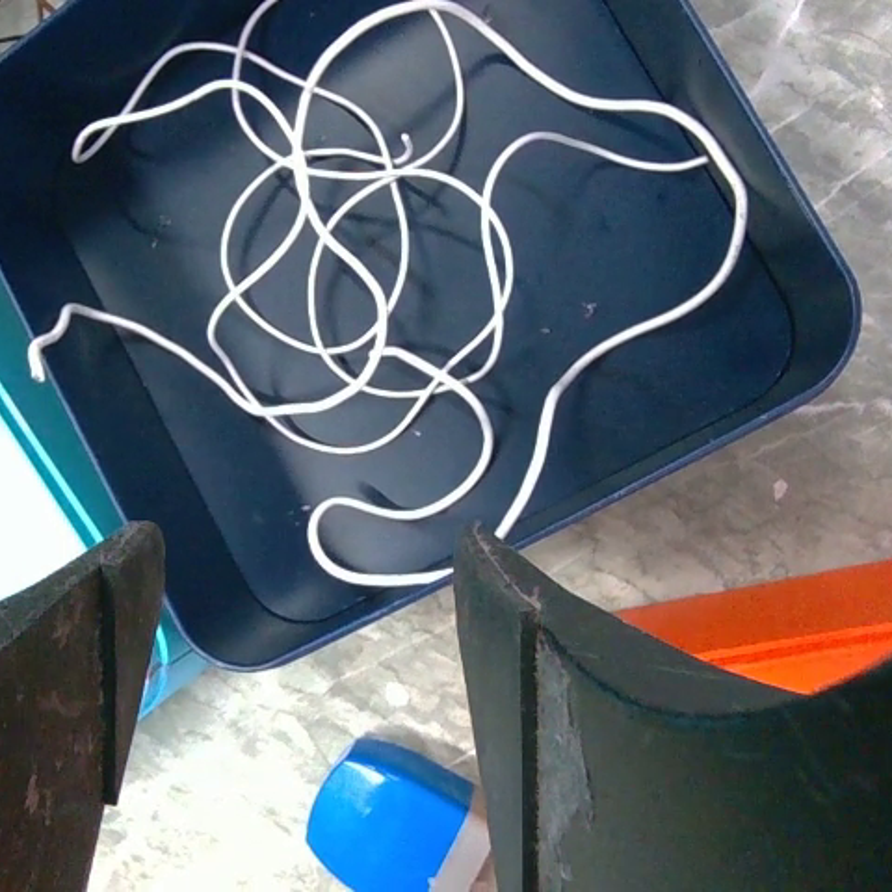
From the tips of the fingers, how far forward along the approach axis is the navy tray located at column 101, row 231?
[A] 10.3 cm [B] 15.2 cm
[B]
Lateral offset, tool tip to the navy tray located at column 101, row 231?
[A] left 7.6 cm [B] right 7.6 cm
[A]
